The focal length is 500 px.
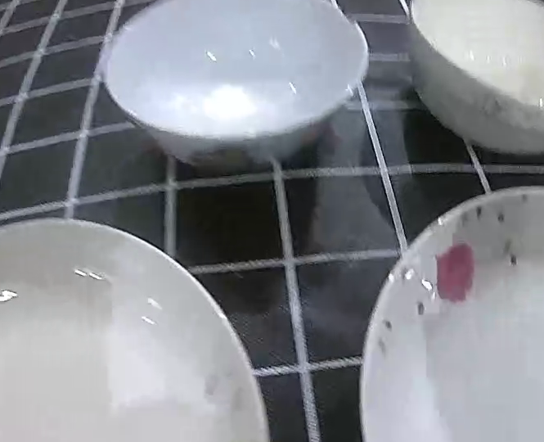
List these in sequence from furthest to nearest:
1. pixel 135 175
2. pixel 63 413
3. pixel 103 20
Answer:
pixel 103 20 > pixel 135 175 > pixel 63 413

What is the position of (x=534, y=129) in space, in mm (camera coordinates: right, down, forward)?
(132, -54, 232)

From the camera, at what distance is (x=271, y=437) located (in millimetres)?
173

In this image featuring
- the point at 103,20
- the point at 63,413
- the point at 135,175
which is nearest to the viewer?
the point at 63,413

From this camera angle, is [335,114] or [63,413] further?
[335,114]

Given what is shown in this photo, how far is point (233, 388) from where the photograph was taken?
0.540ft

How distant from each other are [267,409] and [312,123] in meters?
0.118

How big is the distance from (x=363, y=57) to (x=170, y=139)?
0.315 ft

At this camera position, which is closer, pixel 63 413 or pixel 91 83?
pixel 63 413

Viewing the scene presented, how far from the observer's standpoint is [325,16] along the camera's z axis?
25.0cm

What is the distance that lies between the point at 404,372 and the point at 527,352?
6.3 cm

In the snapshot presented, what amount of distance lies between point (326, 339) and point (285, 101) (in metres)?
0.134

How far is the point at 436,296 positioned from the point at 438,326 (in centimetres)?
1.2

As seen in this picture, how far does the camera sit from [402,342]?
17.2 centimetres

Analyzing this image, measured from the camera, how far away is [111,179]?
24.5 cm

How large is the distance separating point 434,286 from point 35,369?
0.535 ft

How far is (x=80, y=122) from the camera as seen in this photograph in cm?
27.0

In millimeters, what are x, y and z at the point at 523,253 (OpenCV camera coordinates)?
(111, 11, 205)

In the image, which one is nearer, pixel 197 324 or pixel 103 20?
pixel 197 324

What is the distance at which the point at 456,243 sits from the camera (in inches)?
7.47

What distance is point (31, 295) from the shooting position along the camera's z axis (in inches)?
7.63

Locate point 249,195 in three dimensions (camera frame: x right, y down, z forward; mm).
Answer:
(-11, -12, 239)

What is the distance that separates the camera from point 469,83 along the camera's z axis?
0.229 m
